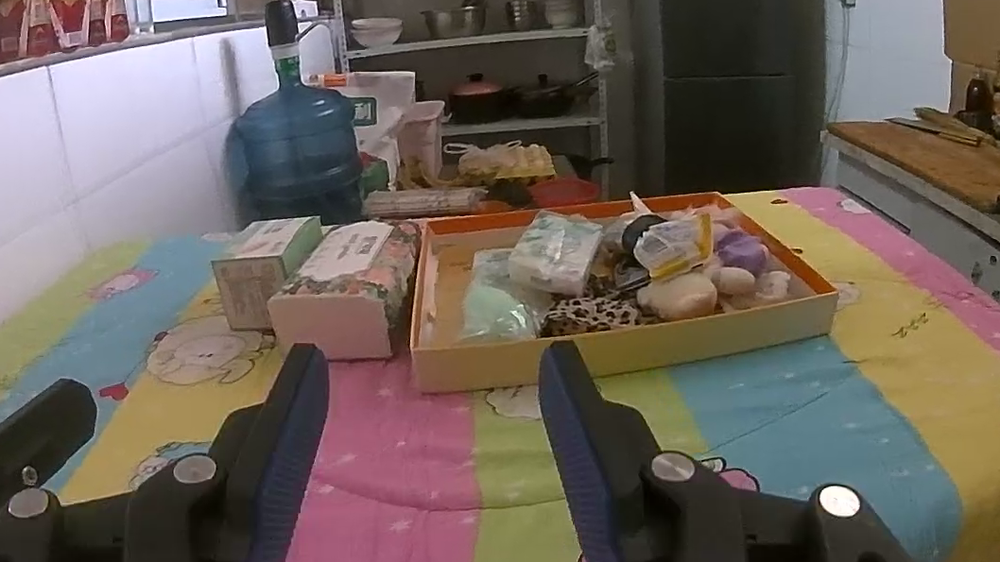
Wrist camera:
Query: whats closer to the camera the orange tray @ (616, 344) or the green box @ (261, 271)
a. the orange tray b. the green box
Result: a. the orange tray
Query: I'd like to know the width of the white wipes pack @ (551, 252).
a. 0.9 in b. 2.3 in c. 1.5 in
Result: b. 2.3 in
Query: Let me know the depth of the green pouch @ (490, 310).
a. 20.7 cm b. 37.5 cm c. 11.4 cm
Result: b. 37.5 cm
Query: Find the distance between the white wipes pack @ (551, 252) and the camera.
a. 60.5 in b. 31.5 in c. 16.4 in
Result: c. 16.4 in
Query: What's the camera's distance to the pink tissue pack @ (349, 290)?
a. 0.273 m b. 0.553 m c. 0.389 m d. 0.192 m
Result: c. 0.389 m
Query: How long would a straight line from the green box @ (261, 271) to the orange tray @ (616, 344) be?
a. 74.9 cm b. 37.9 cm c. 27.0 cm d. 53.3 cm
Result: c. 27.0 cm
